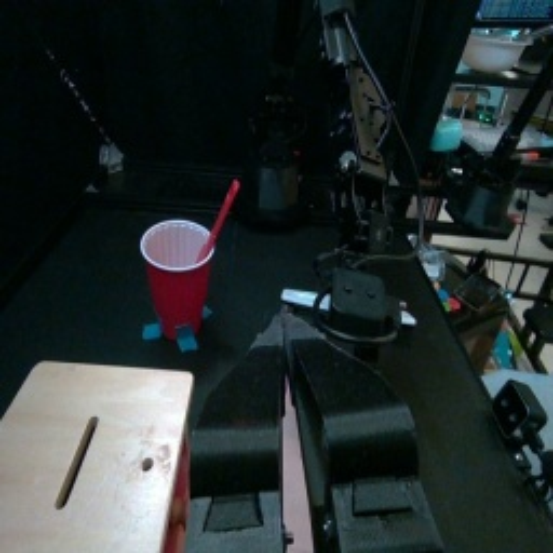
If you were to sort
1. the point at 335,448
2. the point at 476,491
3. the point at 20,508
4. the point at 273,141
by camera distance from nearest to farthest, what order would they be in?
the point at 335,448 → the point at 20,508 → the point at 476,491 → the point at 273,141

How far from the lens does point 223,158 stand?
0.951 meters

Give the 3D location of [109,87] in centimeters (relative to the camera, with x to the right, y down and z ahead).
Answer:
(-43.8, -37.4, 87.2)

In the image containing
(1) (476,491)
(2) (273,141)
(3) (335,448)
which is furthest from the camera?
(2) (273,141)

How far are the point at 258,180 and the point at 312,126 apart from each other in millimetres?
273

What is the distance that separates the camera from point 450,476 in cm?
39.0

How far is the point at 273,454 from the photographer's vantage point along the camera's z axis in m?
0.063

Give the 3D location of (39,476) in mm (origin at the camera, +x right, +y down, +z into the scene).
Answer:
(-166, 104, 234)

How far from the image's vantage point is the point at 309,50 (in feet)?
2.716

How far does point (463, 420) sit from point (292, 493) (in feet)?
0.811

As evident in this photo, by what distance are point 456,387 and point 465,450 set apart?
0.080 m

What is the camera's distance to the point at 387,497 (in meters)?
0.061

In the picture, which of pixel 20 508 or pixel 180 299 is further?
pixel 180 299

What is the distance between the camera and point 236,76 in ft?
2.827

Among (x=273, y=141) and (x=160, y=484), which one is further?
(x=273, y=141)

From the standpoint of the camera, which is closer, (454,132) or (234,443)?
(234,443)

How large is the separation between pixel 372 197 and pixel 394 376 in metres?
0.193

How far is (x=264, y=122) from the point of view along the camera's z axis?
703 mm

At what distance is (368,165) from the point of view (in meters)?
0.450

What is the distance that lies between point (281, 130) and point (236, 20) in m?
0.279

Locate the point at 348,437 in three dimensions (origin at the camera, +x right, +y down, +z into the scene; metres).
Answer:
(0.013, 0.022, 0.063)

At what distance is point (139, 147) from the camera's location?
0.940 metres

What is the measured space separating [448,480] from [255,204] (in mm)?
515
